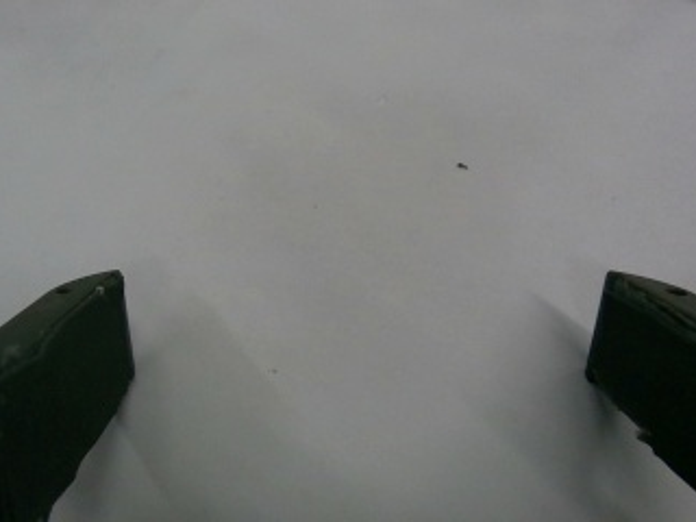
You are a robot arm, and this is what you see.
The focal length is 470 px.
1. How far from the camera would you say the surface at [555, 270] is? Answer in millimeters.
Its depth is about 109 mm.
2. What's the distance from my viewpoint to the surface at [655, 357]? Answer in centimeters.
Roughly 7.3 cm.
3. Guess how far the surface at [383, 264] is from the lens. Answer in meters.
The camera is 0.107 m from the surface at [383, 264].
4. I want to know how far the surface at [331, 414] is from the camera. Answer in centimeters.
Its depth is about 9.2 cm.
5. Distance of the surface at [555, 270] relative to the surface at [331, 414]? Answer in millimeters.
I get 59 mm.
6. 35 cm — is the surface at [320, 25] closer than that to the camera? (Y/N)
Y.
